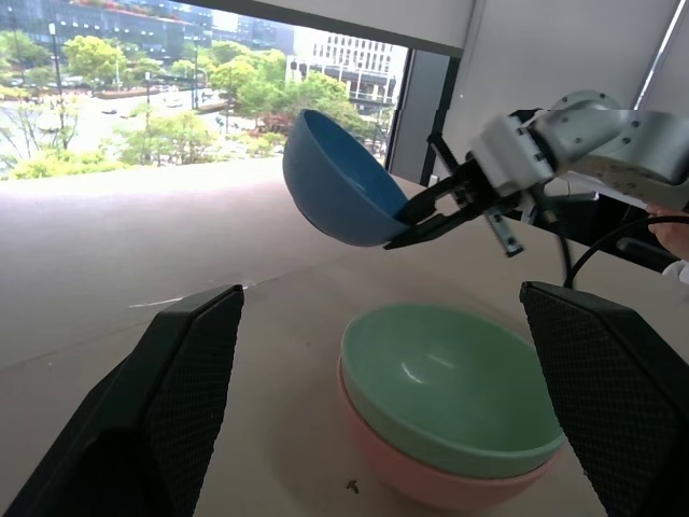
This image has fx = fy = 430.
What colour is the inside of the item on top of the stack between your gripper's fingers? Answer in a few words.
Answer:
Light green
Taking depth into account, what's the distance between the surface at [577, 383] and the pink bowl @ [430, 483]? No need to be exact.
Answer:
15 centimeters
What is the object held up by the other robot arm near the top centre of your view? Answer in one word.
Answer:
Bowl
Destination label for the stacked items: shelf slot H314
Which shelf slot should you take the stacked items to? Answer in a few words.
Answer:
Shelf slot H314
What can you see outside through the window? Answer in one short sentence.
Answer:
There are green trees and city buildings outside the window.
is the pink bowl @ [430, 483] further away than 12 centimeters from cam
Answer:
yes
